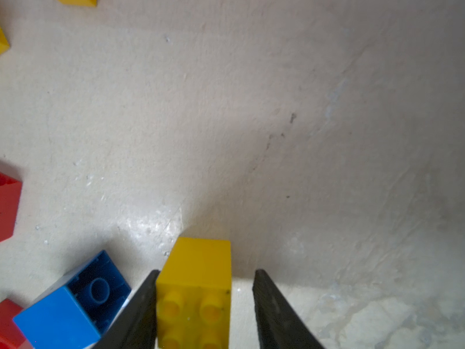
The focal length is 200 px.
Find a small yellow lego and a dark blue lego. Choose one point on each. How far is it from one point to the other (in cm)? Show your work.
Small yellow lego: at (192, 284), depth ~ 7.7 cm
Dark blue lego: at (70, 315), depth ~ 9.7 cm
Gap in the image plane ~ 6.6 cm
Depth gap = 9.7 - 7.7 = 2.0 cm
Total distance = sqrt(gap in the image plane**2 + depth gap**2) = sqrt(6.6**2 + 2.0**2) = 6.9 cm
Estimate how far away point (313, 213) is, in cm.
11.0
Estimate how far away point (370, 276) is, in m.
0.112
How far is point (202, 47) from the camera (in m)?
0.102
